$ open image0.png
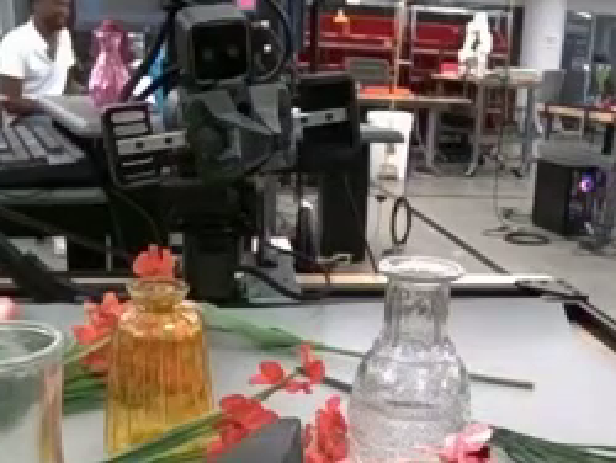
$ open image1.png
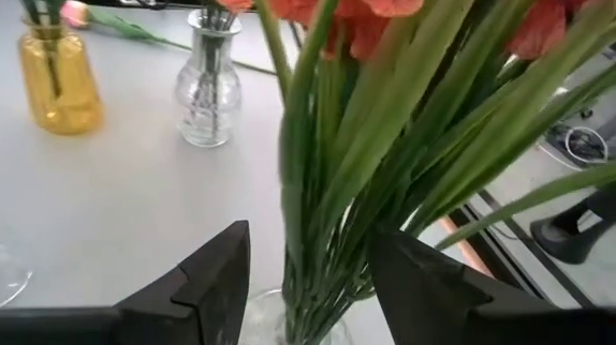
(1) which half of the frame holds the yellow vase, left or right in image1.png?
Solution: left
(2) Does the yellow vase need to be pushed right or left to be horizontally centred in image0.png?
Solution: right
